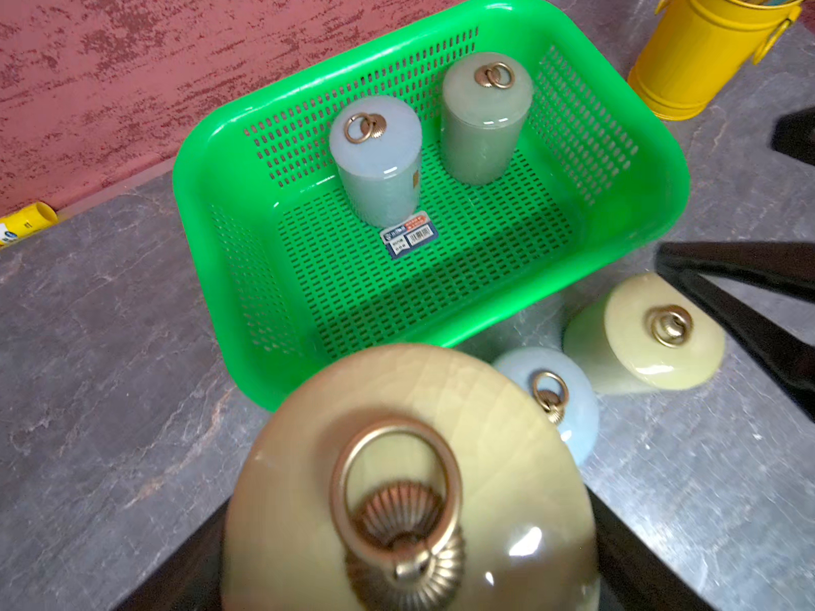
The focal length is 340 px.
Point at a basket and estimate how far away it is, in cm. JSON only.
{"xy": [309, 294], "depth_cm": 34.8}
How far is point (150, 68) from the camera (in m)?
0.35
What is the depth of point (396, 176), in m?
0.29
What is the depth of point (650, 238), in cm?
24.9
